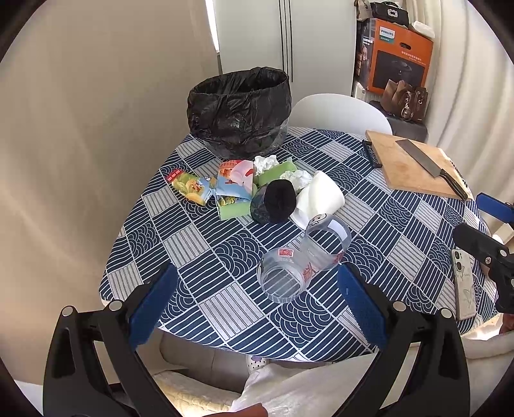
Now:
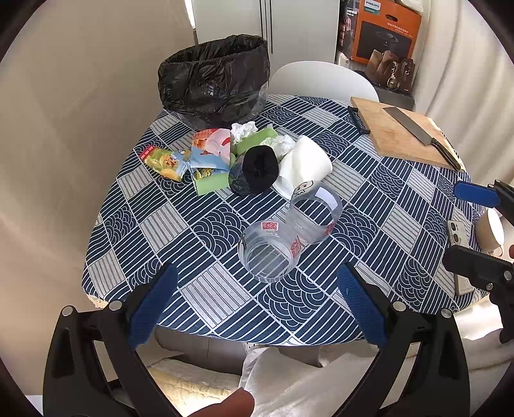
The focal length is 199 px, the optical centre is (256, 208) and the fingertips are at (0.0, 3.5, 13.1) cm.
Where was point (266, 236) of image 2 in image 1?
[281, 262]
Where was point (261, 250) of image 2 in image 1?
[276, 273]
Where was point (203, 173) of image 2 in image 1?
[227, 201]
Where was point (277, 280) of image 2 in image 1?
[288, 301]
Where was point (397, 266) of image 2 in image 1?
[400, 293]
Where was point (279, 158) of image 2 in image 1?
[297, 192]
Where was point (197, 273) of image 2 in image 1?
[215, 290]
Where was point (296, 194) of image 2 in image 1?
[311, 225]
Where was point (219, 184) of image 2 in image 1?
[240, 212]
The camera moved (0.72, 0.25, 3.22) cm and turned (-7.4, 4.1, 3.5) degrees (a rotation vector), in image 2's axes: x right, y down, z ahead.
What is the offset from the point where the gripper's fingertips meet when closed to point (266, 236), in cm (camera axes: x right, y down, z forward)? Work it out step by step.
Same point in image 1: (281, 262)
Lens distortion: small
Corrected for the turn = (281, 262) rotated by (7.4, -4.1, -3.5) degrees = (269, 234)
Disparity in x = 269 - 266 = 3 px, too small to triangulate
Depth by eye ≈ 23.0 cm
Right of the camera = (x - centre x) · depth / focal length = (266 - 256) · 23.0 / 199 = 1.2 cm
Down from the camera = (y - centre y) · depth / focal length = (236 - 208) · 23.0 / 199 = 3.2 cm
From the fingertips = (right, down, depth) - fingertips = (1.2, 3.2, 23.0) - (0.0, 3.5, 13.1) = (1.2, -0.3, 9.9) cm
Is that point where the fingertips would close? no
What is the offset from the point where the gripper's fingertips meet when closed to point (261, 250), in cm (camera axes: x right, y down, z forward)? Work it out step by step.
Same point in image 1: (276, 273)
Lens distortion: small
Corrected for the turn = (276, 273) rotated by (7.4, -4.1, -3.5) degrees = (264, 244)
Disparity in y = 244 - 250 = -6 px, too small to triangulate
Depth by eye ≈ 23.1 cm
Right of the camera = (x - centre x) · depth / focal length = (261 - 256) · 23.1 / 199 = 0.6 cm
Down from the camera = (y - centre y) · depth / focal length = (250 - 208) · 23.1 / 199 = 4.9 cm
From the fingertips = (right, down, depth) - fingertips = (0.6, 4.9, 23.1) - (0.0, 3.5, 13.1) = (0.6, 1.4, 10.0) cm
Is that point where the fingertips would close? no
